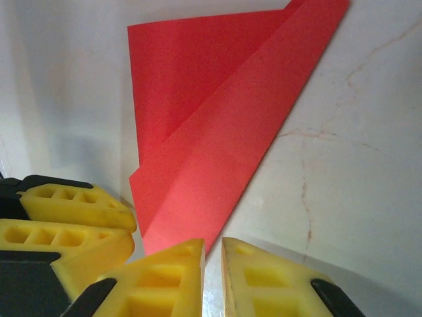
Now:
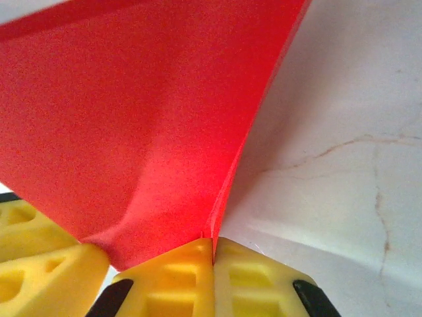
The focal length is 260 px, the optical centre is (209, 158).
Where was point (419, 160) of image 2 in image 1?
[334, 154]
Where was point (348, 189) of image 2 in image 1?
[282, 178]
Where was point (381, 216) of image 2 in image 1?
[306, 205]
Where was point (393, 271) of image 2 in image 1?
[314, 259]
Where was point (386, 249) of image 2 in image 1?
[309, 238]
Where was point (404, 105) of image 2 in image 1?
[324, 105]
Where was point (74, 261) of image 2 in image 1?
moved
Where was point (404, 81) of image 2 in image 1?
[324, 84]
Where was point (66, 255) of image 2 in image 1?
moved
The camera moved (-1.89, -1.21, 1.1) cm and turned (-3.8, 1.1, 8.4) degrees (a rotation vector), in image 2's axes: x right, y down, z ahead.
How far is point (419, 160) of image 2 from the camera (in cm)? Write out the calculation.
In image 1: (334, 154)
Lens distortion: small
Corrected for the turn = (334, 154) rotated by (3.8, -1.1, -8.4) degrees = (325, 119)
Disparity in x = 325 - 419 = -94 px
Pixels from centre = 325 - 209 = 116 px
Depth = (focal length × move right - pixels from centre × move ahead) / disparity = (260 × (-1.89) - 116 × 1.1) / (-94) = (-491.4 - 127.6) / (-94) = -619 / (-94) = 6.6 cm
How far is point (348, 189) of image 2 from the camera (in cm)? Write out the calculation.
In image 1: (282, 178)
Lens distortion: small
Corrected for the turn = (282, 178) rotated by (3.8, -1.1, -8.4) degrees = (277, 150)
Disparity in x = 277 - 348 = -71 px
Pixels from centre = 277 - 209 = 68 px
Depth = (focal length × move right - pixels from centre × move ahead) / disparity = (260 × (-1.89) - 68 × 1.1) / (-71) = (-491.4 - 74.8) / (-71) = -566.2 / (-71) = 8.0 cm
